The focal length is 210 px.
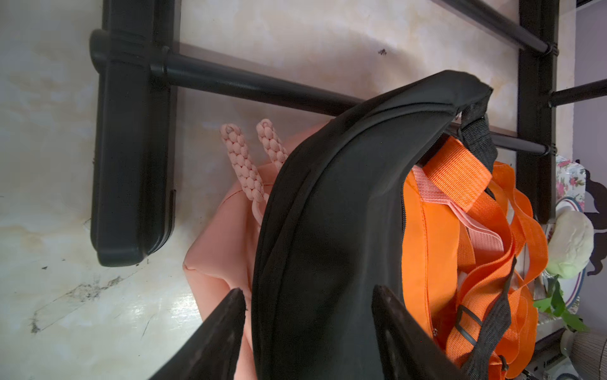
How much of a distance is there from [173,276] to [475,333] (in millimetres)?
330

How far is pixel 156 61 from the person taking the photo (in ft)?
0.416

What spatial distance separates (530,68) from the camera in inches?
14.40

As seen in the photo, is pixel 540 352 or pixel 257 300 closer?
pixel 257 300

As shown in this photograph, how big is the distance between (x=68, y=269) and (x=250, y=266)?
0.386ft

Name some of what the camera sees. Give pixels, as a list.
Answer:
- black fabric waist bag [328,213]

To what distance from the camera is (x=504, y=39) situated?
355 mm

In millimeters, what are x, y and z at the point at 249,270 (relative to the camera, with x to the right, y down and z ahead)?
(-39, 57, 148)

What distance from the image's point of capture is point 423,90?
13.5cm

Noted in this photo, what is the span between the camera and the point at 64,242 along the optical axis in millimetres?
137

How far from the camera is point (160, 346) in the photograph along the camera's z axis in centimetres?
16.0

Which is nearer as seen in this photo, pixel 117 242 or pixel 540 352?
pixel 117 242

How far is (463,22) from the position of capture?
1.004ft

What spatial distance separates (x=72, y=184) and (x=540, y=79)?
615 mm

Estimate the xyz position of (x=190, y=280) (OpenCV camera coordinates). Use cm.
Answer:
(-7.2, 5.7, 13.3)

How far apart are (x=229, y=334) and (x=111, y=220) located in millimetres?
94

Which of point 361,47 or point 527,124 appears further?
point 527,124

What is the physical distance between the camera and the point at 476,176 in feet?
0.654
